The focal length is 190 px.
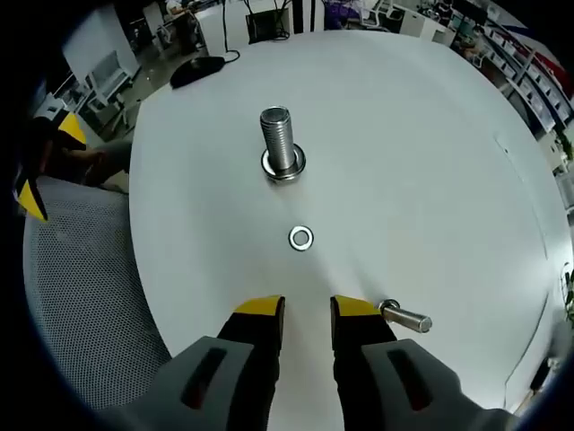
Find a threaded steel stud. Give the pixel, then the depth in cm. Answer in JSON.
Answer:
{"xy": [281, 144], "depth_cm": 12.0}

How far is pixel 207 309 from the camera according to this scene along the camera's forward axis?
0.128 metres

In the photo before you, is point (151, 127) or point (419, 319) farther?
point (151, 127)

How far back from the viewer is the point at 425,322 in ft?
0.219

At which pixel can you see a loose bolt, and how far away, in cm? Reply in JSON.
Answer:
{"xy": [405, 316], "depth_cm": 8.4}

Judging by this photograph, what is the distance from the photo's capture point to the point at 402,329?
0.387 ft

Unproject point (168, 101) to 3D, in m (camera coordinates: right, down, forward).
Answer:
(-0.232, -0.199, 0.226)

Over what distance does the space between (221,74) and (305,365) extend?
40.0cm

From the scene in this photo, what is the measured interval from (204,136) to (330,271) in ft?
0.640

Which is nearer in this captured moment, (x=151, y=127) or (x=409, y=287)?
(x=409, y=287)

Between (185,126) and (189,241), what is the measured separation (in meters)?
0.158

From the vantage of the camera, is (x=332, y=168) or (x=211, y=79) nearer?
(x=332, y=168)

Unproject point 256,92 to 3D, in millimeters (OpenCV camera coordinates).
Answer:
(-59, -163, 209)

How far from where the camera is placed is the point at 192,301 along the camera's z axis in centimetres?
13.0

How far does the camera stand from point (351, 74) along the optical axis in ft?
0.729

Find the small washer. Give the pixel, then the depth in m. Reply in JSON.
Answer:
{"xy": [300, 238], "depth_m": 0.146}

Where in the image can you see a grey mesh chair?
(81, 296)

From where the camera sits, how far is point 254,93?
0.208 meters

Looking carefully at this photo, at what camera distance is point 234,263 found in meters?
0.140

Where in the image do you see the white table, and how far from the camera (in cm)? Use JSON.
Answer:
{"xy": [430, 180], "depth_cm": 16.1}

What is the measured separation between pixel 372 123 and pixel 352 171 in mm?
75

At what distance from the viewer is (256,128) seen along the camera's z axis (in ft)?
0.606
